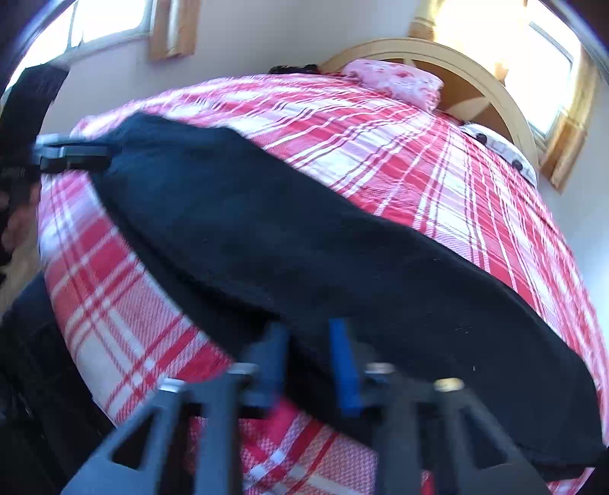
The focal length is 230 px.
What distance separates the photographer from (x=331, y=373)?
108mm

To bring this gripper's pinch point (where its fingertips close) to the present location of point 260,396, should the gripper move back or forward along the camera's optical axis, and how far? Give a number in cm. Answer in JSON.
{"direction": "back", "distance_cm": 6.3}

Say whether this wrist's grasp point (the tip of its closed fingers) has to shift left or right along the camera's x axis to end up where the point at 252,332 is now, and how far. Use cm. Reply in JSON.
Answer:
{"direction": "left", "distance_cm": 3.1}

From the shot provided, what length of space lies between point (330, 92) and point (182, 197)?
30.13 inches

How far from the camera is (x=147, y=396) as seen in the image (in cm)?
9.3

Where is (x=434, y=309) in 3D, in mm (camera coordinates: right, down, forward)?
(81, 29, 129)

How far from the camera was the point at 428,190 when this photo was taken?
290 mm

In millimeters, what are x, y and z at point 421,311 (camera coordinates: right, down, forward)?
(70, 29, 129)

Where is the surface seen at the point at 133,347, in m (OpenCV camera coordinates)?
(-0.106, 0.052, 0.107)

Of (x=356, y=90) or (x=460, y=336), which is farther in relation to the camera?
(x=356, y=90)

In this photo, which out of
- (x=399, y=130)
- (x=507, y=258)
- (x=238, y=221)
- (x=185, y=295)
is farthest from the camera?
(x=399, y=130)

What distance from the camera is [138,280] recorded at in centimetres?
13.3

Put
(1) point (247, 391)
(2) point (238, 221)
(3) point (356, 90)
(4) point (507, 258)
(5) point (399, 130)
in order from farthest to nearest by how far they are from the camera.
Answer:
(3) point (356, 90), (5) point (399, 130), (4) point (507, 258), (2) point (238, 221), (1) point (247, 391)

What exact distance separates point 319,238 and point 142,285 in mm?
129

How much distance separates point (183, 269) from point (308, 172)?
17.9 centimetres

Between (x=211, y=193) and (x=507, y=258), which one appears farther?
(x=507, y=258)

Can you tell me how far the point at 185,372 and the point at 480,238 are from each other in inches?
12.33

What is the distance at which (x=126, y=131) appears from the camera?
0.224m

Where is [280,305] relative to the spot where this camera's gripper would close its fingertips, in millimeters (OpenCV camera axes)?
(-15, -12, 0)

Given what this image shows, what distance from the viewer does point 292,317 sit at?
12.4 cm

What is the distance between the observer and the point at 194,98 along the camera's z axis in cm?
40.1

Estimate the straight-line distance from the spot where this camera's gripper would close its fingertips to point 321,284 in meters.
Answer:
0.026

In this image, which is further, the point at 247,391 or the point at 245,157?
the point at 245,157

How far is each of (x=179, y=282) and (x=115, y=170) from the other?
0.185 meters

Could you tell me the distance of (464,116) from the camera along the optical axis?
3.686 ft

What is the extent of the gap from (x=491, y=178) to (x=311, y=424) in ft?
2.376

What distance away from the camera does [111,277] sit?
5.05 inches
